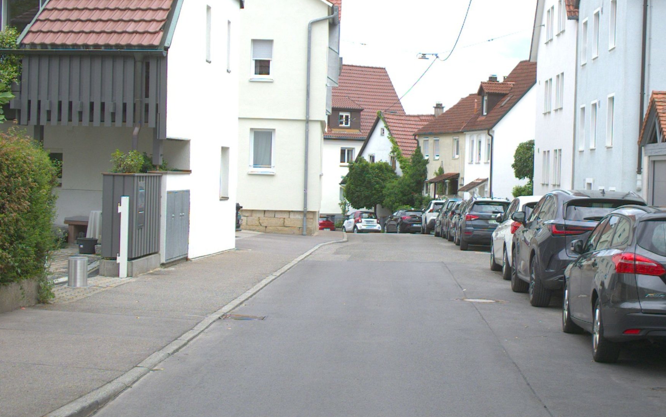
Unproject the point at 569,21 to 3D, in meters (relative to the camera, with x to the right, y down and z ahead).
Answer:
(8.83, -6.92, 48.91)

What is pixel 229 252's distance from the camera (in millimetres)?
28207

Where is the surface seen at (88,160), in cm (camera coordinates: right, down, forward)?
(-478, -93, 2568)

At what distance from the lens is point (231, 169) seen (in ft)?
91.9

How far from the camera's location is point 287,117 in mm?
43143

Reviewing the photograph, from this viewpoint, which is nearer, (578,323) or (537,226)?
(578,323)

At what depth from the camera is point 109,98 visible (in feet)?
75.6

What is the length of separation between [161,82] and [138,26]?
4.19 ft

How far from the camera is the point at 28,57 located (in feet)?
77.8

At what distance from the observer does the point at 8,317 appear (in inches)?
546

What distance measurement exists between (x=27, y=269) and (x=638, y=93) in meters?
23.6

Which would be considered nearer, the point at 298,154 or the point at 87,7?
the point at 87,7

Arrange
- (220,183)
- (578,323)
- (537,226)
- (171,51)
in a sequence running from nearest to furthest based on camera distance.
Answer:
(578,323)
(537,226)
(171,51)
(220,183)

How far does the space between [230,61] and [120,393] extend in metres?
18.5

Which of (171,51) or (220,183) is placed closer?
(171,51)

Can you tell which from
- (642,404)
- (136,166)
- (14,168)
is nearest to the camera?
(642,404)

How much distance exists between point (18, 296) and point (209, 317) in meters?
2.22

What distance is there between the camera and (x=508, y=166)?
72.5m

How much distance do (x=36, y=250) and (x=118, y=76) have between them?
30.1 feet

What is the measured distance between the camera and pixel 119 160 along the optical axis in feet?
83.6

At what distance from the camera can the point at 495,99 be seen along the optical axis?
76760 mm

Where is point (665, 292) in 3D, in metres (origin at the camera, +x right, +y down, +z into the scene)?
(2.88, 0.72, 11.37)

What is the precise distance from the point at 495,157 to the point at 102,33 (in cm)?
5281
